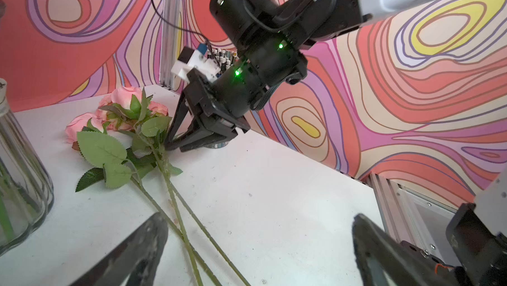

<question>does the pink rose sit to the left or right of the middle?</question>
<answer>left</answer>
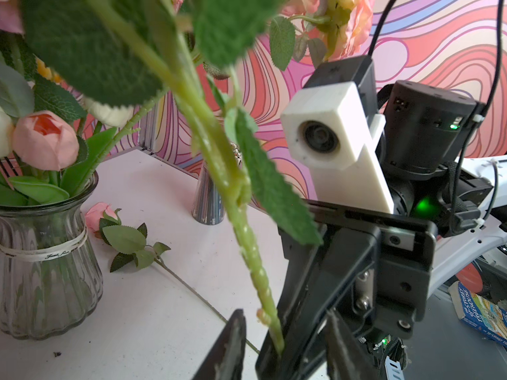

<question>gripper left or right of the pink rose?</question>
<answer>right</answer>
